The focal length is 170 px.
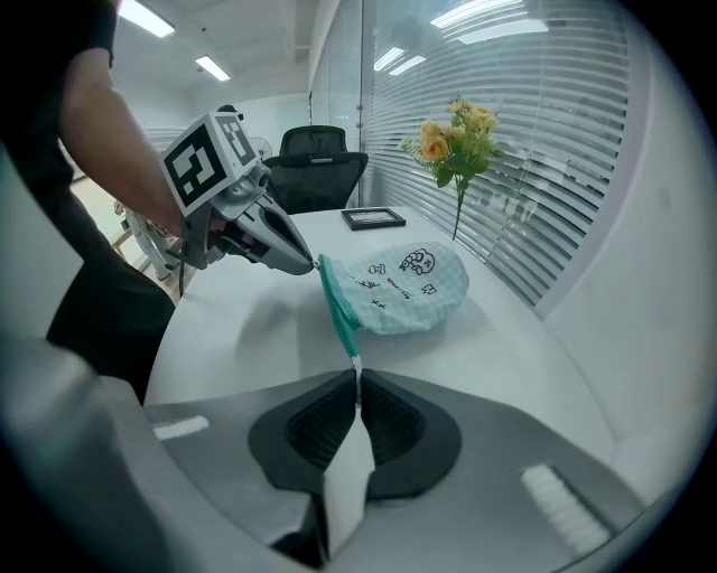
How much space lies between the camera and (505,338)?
0.651 ft

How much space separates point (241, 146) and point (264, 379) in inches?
9.29

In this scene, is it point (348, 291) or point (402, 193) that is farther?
point (402, 193)

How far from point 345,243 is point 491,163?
0.38m

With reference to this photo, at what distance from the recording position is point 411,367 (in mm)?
175

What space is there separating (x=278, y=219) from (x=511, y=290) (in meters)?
0.43

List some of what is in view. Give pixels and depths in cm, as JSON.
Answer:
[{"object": "pouch", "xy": [410, 285], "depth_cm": 19.5}]

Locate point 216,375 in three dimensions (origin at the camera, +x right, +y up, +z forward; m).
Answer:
(-0.167, -0.103, 0.149)

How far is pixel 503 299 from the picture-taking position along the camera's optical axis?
0.26 meters

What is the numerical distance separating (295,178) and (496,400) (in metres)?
0.99

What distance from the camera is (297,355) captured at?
18.1 cm

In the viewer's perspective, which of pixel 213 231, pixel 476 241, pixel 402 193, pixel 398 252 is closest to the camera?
pixel 213 231

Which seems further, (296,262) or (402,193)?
(402,193)

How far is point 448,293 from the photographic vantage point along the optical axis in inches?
7.46

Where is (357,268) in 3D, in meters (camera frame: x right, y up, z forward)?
(-0.004, 0.025, 0.230)

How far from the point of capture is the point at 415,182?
1.801 feet

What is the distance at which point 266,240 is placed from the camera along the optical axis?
156 millimetres

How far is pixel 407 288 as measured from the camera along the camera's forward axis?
0.19 metres
